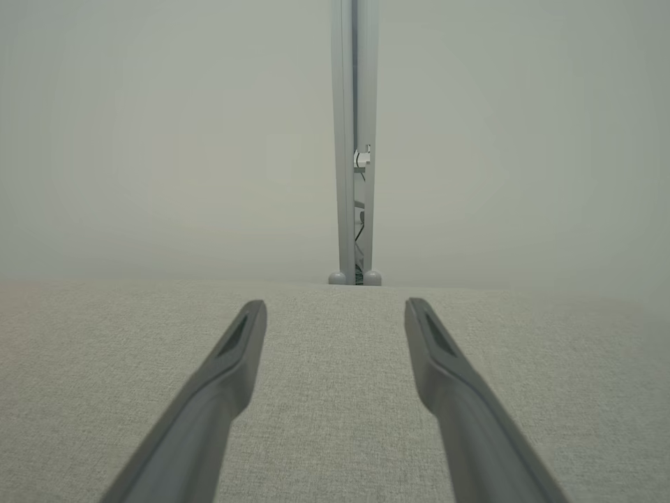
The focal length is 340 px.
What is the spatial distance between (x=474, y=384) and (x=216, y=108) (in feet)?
2.26

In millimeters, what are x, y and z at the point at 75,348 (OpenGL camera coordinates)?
(-257, -95, -326)

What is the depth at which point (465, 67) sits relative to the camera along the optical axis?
58.6 cm

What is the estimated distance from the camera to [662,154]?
1.947 feet

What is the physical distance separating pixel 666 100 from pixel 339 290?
24.47 inches

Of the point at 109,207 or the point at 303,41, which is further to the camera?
the point at 109,207

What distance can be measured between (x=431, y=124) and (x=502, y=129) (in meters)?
0.12

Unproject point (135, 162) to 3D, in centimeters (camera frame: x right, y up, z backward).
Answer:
(-40.0, 17.8, -69.6)

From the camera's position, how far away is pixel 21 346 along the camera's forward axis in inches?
13.02

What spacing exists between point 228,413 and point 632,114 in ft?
2.52

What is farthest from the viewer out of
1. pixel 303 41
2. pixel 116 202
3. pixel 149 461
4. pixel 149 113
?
pixel 116 202

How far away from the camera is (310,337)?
0.33 metres

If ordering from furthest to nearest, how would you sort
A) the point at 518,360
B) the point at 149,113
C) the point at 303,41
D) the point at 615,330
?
the point at 149,113
the point at 303,41
the point at 615,330
the point at 518,360

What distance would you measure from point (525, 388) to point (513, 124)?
497 mm

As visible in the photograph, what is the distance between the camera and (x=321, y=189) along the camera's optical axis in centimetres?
69.1

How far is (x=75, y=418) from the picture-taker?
0.24 metres

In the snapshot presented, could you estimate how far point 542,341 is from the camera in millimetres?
328

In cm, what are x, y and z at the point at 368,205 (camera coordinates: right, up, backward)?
(6.6, 9.0, -70.2)

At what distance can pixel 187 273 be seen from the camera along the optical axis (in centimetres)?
78.7

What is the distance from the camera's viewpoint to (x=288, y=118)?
64.4 cm

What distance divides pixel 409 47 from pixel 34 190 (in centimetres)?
81.2

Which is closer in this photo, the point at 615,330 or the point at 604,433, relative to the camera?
the point at 604,433
